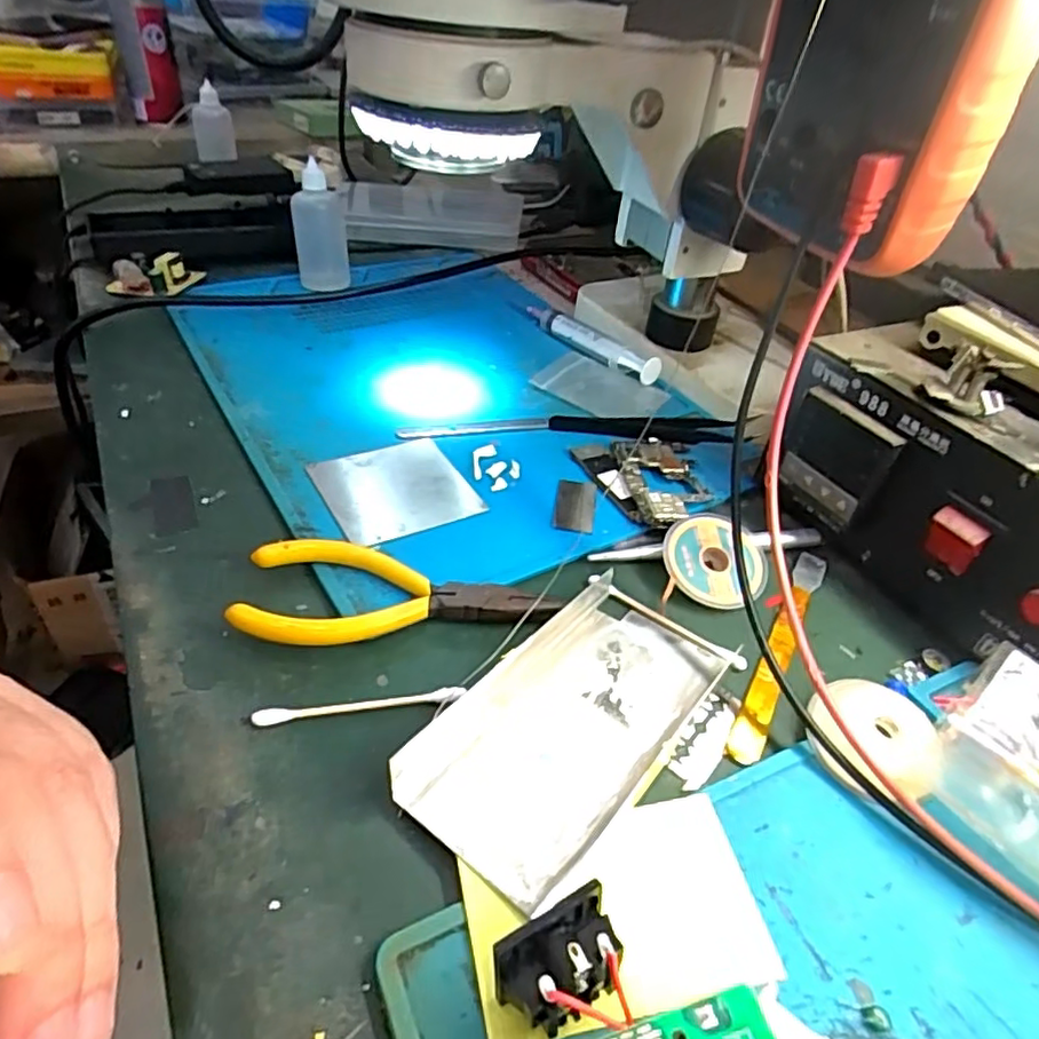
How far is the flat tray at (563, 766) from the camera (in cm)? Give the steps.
Opposite edges: (659, 615), (453, 853)
Real span parallel to the image plane ≈ 10.7 cm
Span in pixels = √((659 − 453)² + (853 − 615)²) = 315 px
Focal length ≈ 680 px
Distance from the camera = focal length × real span ÷ span in pixels = 680 × 10.7 ÷ 315 = 23.1 cm
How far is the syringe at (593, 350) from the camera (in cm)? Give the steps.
Opposite edges: (525, 309), (659, 376)
Real span parallel to the image plane ≈ 10.0 cm
Span in pixels = √((659 − 525)² + (376 − 309)²) = 150 px
Distance from the camera = focal length × real span ÷ span in pixels = 680 × 10.0 ÷ 150 = 45.3 cm
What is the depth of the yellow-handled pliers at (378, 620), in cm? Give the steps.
Opposite edges: (226, 607), (560, 607)
Real span parallel to the image plane ≈ 13.2 cm
Span in pixels = 560 − 226 = 334 px
Distance from the camera = focal length × real span ÷ span in pixels = 680 × 13.2 ÷ 334 = 26.9 cm
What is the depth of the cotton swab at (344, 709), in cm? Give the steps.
Opposite edges: (249, 722), (460, 697)
Real span parallel to the image plane ≈ 7.3 cm
Span in pixels = √((460 − 249)² + (722 − 697)²) = 212 px
Distance from the camera = focal length × real span ÷ span in pixels = 680 × 7.3 ÷ 212 = 23.4 cm
